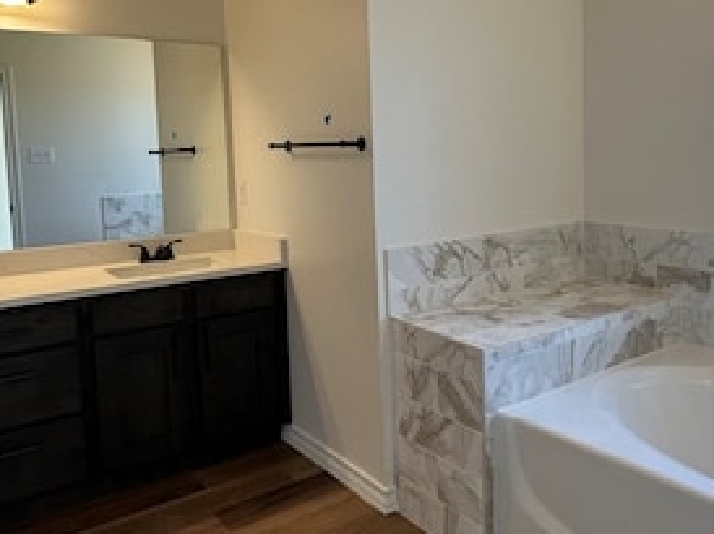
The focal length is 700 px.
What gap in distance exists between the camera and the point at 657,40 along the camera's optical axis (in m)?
2.59

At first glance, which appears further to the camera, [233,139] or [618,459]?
[233,139]

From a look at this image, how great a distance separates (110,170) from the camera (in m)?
3.34

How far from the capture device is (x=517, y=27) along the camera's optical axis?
2717 millimetres

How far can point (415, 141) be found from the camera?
2.53 metres

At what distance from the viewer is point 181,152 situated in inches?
135

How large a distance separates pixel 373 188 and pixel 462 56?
2.11 ft

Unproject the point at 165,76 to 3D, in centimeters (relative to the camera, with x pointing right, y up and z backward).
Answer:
(-86, 90, -335)

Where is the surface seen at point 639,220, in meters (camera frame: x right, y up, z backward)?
(1.20, 0.20, -2.79)

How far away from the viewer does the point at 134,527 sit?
273 centimetres

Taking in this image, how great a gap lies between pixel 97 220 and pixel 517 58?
2.00 m

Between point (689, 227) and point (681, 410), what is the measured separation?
2.39ft

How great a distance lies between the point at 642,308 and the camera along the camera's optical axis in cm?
255

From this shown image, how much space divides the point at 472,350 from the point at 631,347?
2.43 ft

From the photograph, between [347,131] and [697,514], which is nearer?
[697,514]

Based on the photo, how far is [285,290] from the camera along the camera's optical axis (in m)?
3.17

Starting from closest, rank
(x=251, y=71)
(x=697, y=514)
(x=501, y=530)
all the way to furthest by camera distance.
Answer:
(x=697, y=514)
(x=501, y=530)
(x=251, y=71)

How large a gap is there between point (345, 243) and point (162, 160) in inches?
47.5

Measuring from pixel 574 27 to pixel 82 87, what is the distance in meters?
2.19

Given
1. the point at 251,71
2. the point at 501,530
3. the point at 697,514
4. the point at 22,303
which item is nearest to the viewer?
the point at 697,514

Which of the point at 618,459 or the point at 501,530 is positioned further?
the point at 501,530

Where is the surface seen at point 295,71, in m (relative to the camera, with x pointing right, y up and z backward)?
(-0.23, 0.81, -2.85)

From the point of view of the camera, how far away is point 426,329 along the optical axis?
94.9 inches
